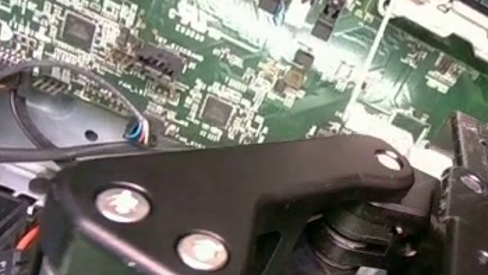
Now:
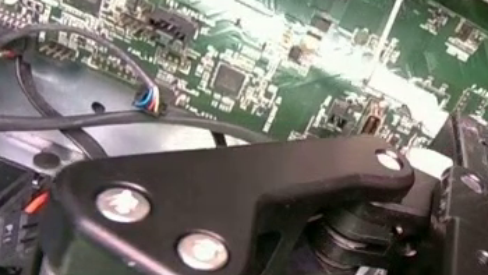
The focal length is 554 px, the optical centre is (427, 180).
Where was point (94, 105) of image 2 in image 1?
[87, 133]
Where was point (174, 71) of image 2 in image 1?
[164, 103]
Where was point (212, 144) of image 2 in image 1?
hidden
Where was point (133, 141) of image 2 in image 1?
hidden
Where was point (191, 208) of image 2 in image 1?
on the gripper
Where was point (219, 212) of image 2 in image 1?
on the gripper
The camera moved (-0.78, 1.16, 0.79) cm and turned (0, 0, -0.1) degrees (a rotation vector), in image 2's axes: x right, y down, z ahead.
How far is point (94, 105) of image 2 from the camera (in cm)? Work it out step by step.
In image 1: (87, 133)
Lens distortion: small
Without the rotation = (87, 133) rotated by (0, 0, 0.1) degrees = (87, 132)
Shift in y = 132 − 105 = 27 px
Pixels from centre = 132 − 180 = -48 px
Depth = (focal length × move down − pixels from centre × move ahead) ÷ shift = (554 × 1.16 − (-48) × 0.79) ÷ 27 = (642.64 − (-37.92)) ÷ 27 = 680.56 ÷ 27 = 25.2 cm
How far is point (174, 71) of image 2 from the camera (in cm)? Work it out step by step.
In image 1: (164, 103)
Lens distortion: small
Without the rotation = (164, 103) rotated by (0, 0, 0.1) degrees = (164, 103)
Shift in y = 103 − 71 = 32 px
Pixels from centre = 103 − 180 = -77 px
Depth = (focal length × move down − pixels from centre × move ahead) ÷ shift = (554 × 1.16 − (-77) × 0.79) ÷ 32 = (642.64 − (-60.83)) ÷ 32 = 703.47 ÷ 32 = 22.0 cm
